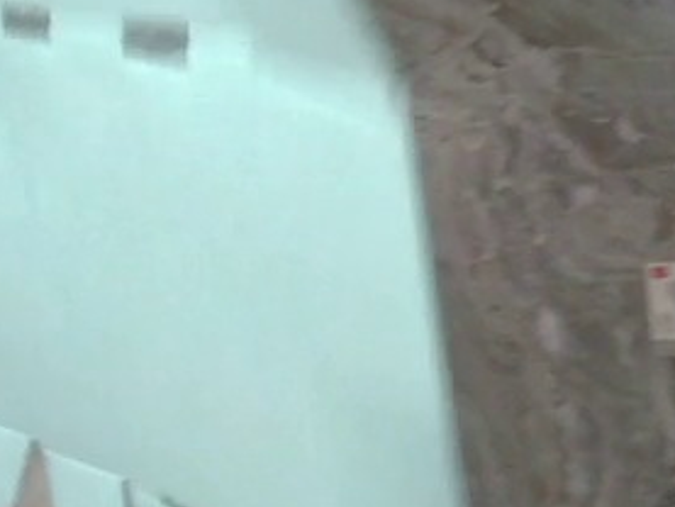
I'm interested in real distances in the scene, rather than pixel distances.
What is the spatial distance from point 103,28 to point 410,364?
0.09m

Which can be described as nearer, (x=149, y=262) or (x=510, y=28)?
(x=149, y=262)

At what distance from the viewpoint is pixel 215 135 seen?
0.573ft

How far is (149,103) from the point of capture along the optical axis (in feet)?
0.60

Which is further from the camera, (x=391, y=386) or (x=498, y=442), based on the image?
(x=498, y=442)

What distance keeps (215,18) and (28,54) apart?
0.06 m

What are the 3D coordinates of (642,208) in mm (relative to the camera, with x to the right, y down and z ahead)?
(187, -28, 576)

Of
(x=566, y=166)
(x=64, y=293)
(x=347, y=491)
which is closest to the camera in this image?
(x=347, y=491)

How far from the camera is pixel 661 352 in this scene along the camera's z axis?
496 mm

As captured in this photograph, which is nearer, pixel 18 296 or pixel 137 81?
pixel 137 81

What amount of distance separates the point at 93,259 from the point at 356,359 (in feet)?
0.27

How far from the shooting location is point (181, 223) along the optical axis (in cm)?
19.5

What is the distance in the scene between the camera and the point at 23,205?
235mm

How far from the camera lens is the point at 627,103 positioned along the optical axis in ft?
2.13

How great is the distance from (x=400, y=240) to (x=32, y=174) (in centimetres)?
11.0

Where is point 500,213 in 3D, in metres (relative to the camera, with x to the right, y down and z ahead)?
(0.103, -0.026, 0.596)

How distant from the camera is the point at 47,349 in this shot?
0.27 meters

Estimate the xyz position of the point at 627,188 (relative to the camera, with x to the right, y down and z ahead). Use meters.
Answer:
(0.182, -0.041, 0.590)

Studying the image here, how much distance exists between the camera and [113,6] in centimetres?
17.7

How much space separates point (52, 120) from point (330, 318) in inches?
3.15

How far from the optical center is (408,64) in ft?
2.40

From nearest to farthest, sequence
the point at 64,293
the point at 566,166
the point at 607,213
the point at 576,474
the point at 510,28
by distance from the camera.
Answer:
the point at 64,293
the point at 576,474
the point at 607,213
the point at 566,166
the point at 510,28

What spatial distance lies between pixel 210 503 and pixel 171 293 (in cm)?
6.9
